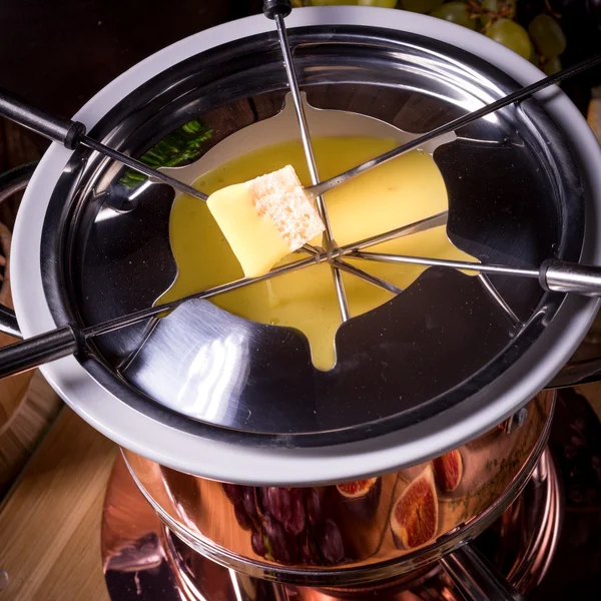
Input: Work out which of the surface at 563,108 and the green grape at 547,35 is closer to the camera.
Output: the surface at 563,108
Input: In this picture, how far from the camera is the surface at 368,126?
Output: around 37.3 centimetres
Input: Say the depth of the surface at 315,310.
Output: around 33.8 centimetres
